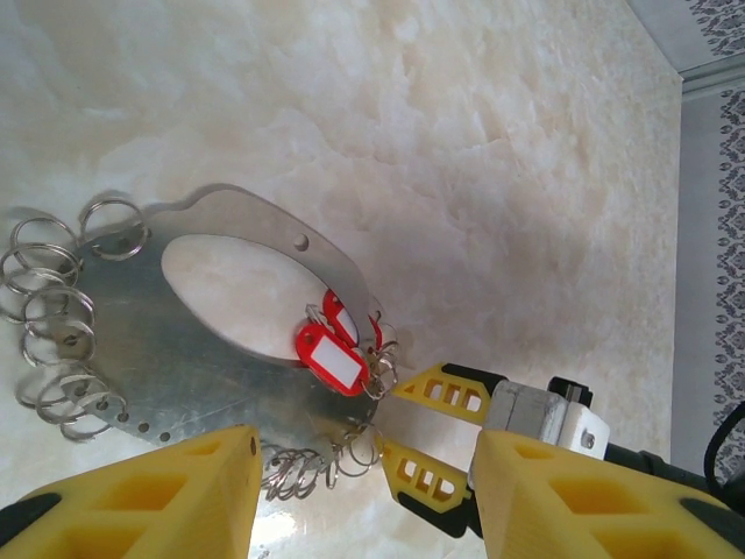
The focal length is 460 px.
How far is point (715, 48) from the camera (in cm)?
67.7
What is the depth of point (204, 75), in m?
0.205
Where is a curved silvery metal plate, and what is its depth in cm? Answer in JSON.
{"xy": [187, 383], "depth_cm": 19.9}
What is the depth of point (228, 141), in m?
0.212
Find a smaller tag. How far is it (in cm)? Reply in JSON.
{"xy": [324, 354], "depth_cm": 23.8}
